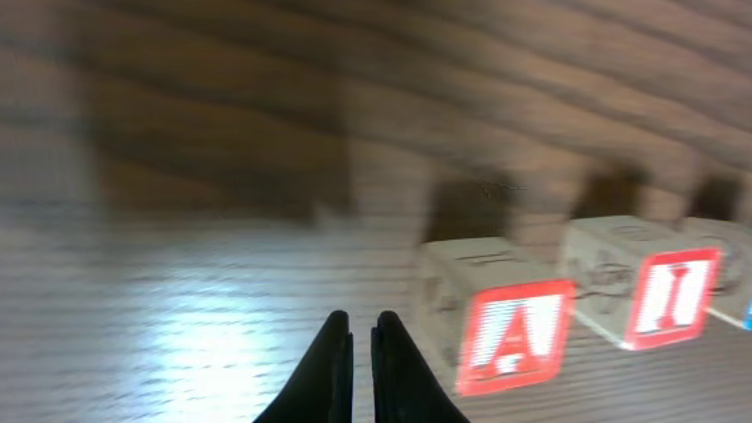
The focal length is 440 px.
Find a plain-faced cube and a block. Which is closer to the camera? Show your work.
Plain-faced cube: pixel (749, 284), depth ~ 14.2 cm
Block: pixel (494, 297), depth ~ 10.4 cm
Compare the depths: 10.4 < 14.2
Answer: block
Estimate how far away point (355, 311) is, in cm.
12.8
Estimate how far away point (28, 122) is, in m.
0.09
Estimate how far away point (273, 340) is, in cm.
12.1
